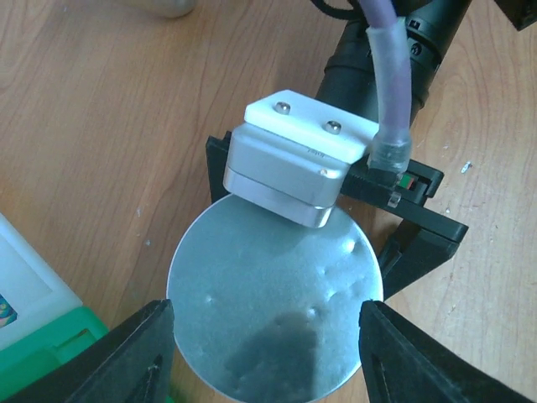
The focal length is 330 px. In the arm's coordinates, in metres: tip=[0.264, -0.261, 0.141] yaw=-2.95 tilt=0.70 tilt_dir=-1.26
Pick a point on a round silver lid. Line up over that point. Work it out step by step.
Round silver lid: at (267, 290)
Going straight down, the gripper lands at: (273, 315)
Offset right in the picture ≈ -0.002 m
Offset up in the picture ≈ 0.009 m
Picture right, in the arm's axes = (cos(yaw), sin(yaw)) = (cos(-2.95), sin(-2.95)) = (-0.982, -0.190)
Picture up, in the arm's axes = (-sin(yaw), cos(yaw)) = (0.190, -0.982)
Move = offset right · picture right + offset up · picture up = -0.002 · (-0.982, -0.190) + 0.009 · (0.190, -0.982) = (0.004, -0.008) m
Goal = tip + move = (0.264, -0.261) + (0.004, -0.008) = (0.268, -0.269) m
Distance to move = √(0.004² + (-0.008)²) = 0.009 m
Lined up before the move (within 0.02 m)? 0.009 < 0.02, so yes
